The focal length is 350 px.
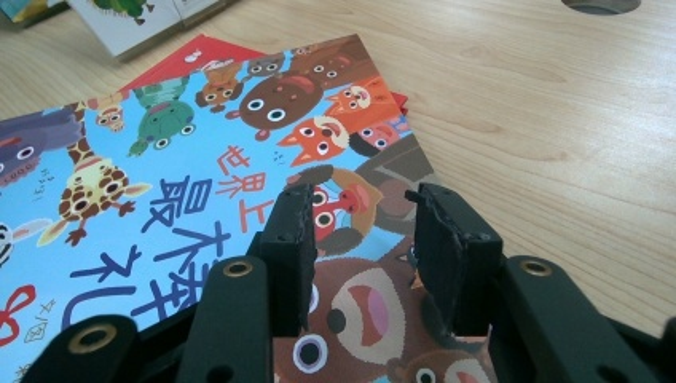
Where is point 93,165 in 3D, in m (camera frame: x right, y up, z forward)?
(-0.124, 0.013, 0.174)

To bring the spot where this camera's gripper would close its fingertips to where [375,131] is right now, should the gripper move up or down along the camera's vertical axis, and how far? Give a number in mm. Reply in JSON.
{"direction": "up", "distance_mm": 35}

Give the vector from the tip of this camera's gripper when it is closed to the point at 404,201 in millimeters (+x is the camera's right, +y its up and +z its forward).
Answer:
(18, 2, 27)

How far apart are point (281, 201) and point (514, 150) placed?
13.7 centimetres

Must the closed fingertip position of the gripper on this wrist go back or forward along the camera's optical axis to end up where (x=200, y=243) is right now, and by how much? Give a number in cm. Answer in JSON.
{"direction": "forward", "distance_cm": 2.6}

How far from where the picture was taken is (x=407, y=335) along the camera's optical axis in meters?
0.11

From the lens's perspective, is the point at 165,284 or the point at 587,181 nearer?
the point at 165,284

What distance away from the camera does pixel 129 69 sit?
26.8cm

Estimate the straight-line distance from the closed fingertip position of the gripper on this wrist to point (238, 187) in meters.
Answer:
0.07

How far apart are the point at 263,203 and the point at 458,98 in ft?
0.43

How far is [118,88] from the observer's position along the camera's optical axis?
253 mm

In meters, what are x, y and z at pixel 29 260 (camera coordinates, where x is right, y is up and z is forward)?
(-0.128, -0.029, 0.144)

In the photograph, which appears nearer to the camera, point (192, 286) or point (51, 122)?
point (192, 286)

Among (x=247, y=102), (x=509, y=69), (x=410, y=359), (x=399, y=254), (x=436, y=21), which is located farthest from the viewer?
(x=436, y=21)

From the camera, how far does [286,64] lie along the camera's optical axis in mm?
207

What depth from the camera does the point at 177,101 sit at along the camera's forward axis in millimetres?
198

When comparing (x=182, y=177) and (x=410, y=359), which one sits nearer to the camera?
(x=410, y=359)

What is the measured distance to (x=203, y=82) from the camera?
0.678ft

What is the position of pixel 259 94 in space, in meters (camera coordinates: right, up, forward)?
(-0.043, 0.053, 0.192)

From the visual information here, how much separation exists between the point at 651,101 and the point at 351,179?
0.17 metres

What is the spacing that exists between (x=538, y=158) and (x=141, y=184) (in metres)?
0.19

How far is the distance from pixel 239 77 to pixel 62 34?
9.55 inches

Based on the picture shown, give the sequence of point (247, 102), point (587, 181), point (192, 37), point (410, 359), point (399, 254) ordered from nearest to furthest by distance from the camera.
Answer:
point (410, 359) < point (399, 254) < point (587, 181) < point (247, 102) < point (192, 37)

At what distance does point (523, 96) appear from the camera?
197 millimetres

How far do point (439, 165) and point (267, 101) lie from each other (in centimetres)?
9.7

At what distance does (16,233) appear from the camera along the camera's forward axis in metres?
0.15

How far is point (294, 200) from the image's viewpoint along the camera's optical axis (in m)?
0.09
